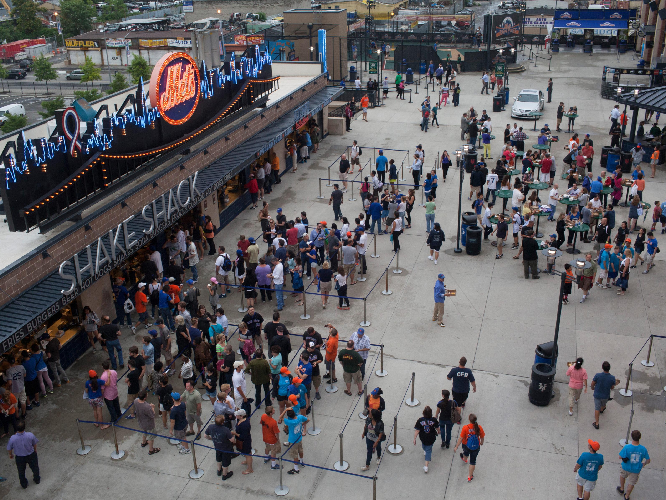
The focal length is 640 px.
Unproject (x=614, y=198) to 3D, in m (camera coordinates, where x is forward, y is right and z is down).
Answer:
(24.48, 10.62, -1.96)

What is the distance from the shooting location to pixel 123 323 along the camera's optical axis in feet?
58.6

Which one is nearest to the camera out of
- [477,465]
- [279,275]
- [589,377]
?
[477,465]

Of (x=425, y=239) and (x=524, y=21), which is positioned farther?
(x=524, y=21)

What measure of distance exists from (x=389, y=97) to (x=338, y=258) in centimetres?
2686

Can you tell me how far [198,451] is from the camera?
1339 centimetres

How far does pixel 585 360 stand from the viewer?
15812mm

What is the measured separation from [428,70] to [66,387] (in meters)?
40.7

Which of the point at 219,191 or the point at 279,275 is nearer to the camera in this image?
the point at 279,275

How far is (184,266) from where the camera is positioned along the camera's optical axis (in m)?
20.4

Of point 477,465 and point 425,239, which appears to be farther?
point 425,239

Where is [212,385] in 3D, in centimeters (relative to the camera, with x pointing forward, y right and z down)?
(1473, -278, 312)

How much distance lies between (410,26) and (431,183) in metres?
55.0

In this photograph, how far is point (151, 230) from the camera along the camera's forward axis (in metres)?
18.1

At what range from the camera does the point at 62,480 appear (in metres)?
12.6

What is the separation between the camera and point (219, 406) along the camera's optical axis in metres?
12.6

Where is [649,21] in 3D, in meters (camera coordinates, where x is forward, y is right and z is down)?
(57.57, 28.06, -20.19)

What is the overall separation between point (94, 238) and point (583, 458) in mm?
12606

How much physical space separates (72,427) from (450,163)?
767 inches

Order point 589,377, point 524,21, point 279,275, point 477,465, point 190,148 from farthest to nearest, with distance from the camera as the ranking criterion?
point 524,21 > point 190,148 > point 279,275 > point 589,377 > point 477,465

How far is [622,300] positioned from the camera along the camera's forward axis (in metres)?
18.6

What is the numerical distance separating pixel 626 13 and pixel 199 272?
54.6 m

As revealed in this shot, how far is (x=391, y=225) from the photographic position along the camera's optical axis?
23.1 m
